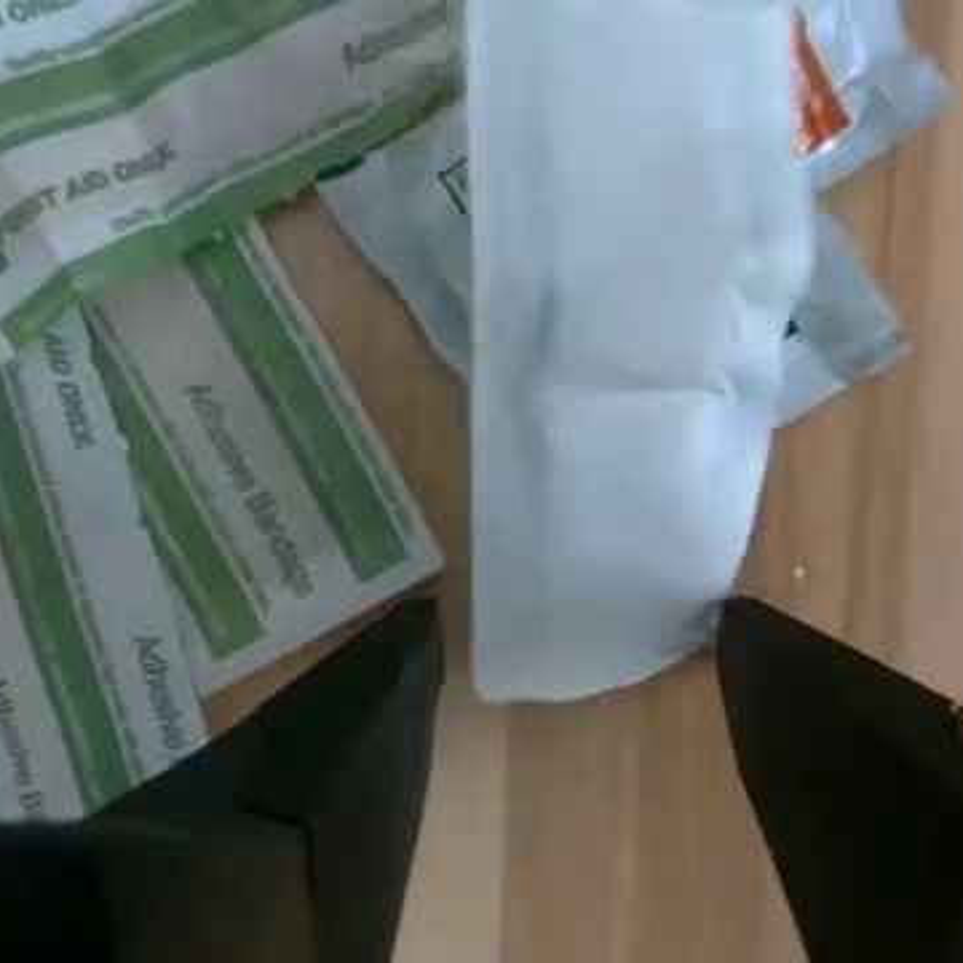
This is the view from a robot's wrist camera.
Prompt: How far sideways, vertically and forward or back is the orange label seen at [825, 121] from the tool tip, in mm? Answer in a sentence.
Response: The orange label seen at [825, 121] is 26 millimeters right, 60 millimeters up and 13 millimeters forward.

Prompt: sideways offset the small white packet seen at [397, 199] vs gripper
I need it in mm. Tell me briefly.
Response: Roughly 23 millimeters left.

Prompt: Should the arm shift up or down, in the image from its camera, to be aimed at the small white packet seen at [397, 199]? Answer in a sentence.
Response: The gripper should go up.

